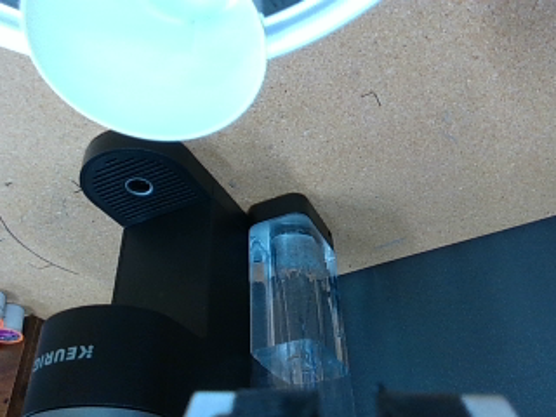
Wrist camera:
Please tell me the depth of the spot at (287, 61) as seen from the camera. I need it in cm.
about 48.0 cm
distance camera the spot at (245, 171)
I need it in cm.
about 59.3 cm
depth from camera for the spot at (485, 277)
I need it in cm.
about 69.1 cm
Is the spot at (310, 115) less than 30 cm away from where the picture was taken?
no
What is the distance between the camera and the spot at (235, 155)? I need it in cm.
about 57.3 cm
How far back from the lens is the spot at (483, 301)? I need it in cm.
about 67.7 cm
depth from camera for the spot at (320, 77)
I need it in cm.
about 49.5 cm
